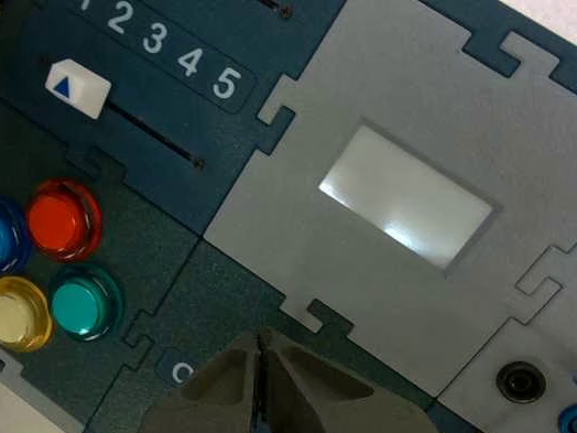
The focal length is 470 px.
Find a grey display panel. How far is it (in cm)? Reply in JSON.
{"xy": [404, 196], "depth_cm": 15.1}
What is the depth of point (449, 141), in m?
0.144
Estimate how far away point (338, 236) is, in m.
0.159
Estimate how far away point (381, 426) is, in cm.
7.7
